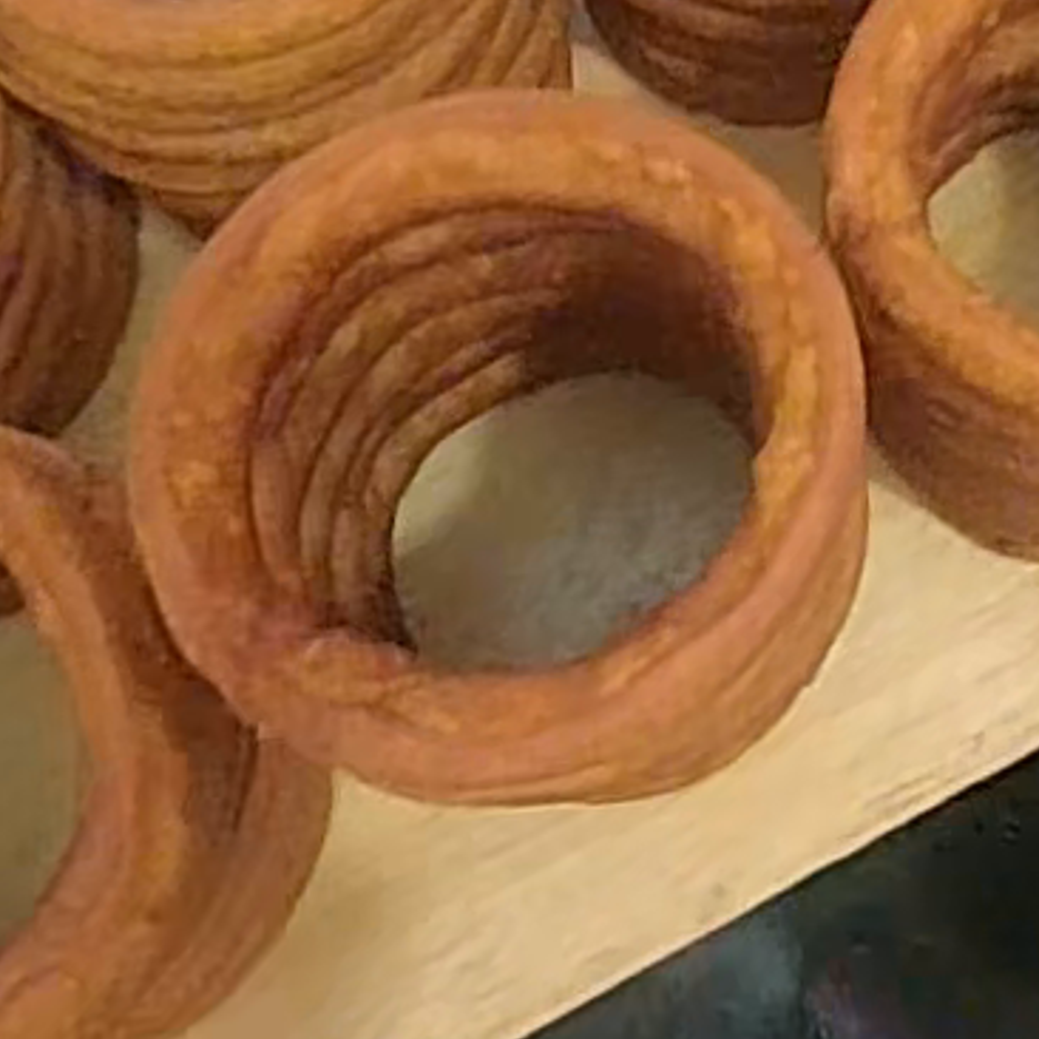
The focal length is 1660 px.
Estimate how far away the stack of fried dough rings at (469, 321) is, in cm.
43.8
